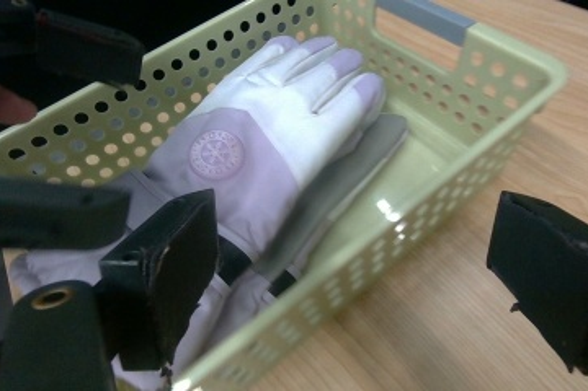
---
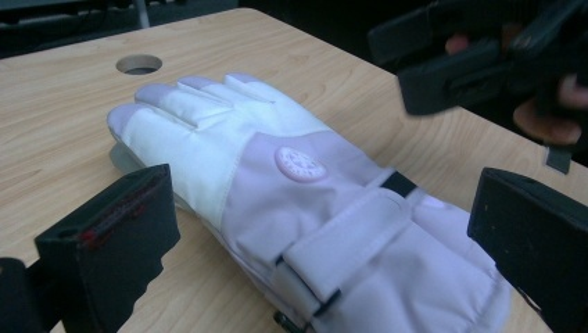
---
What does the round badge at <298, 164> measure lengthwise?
26 millimeters.
